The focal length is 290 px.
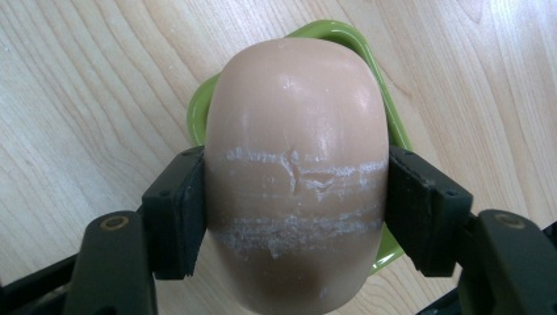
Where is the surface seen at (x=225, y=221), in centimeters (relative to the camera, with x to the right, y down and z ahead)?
(-1.5, 1.8, 8.2)

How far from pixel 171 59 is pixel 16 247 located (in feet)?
0.428

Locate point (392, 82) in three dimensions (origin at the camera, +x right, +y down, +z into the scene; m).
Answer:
(0.072, -0.048, 0.180)

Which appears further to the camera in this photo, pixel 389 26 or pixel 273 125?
pixel 389 26

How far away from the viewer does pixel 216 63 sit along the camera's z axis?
0.156 m

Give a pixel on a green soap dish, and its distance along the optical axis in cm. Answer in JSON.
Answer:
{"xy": [348, 36], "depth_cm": 13.2}

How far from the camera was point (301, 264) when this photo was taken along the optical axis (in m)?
0.080

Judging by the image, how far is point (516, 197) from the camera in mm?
216

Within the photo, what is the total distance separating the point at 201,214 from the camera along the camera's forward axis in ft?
0.277

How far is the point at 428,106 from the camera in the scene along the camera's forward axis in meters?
0.188

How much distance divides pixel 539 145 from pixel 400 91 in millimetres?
125

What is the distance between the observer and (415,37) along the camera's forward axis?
177 mm

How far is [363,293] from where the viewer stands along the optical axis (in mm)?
199

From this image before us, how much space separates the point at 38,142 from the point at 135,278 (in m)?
0.139

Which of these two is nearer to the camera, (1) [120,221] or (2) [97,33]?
(1) [120,221]

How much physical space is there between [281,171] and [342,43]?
0.293ft

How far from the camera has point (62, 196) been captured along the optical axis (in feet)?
0.499

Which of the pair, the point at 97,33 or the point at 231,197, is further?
the point at 97,33
